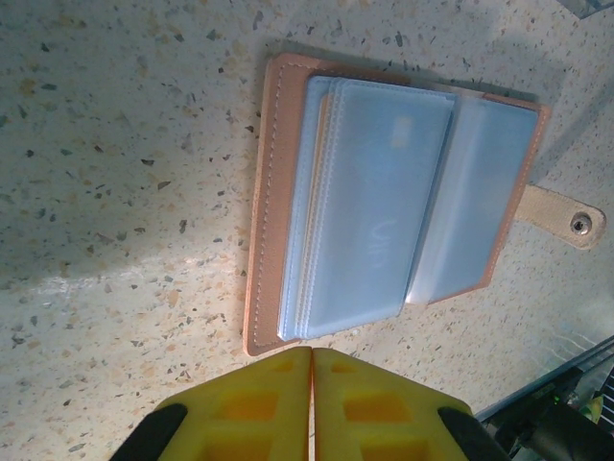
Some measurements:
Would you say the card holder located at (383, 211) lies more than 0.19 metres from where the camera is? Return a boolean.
False
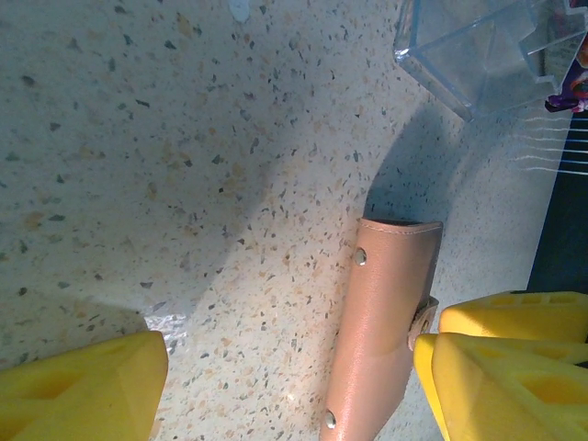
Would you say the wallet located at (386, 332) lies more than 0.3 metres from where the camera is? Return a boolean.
False
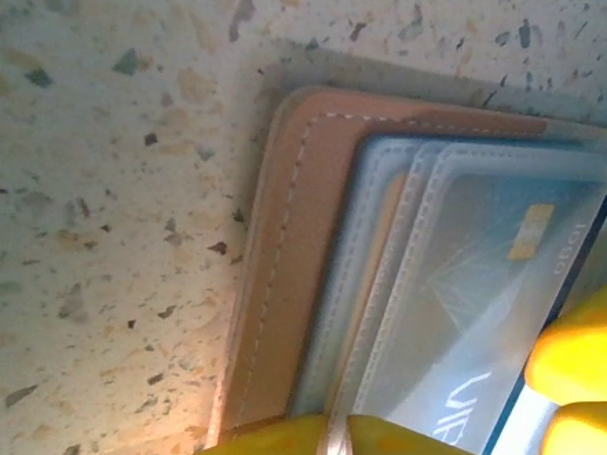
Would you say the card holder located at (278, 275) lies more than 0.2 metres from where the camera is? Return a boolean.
False
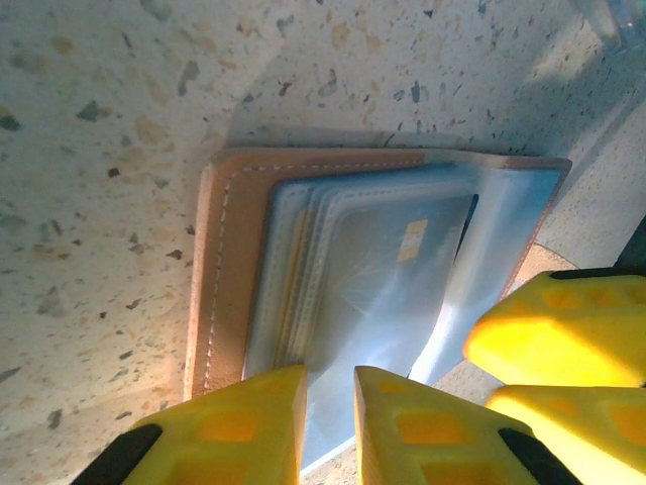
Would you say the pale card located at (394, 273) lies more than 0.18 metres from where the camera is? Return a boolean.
False
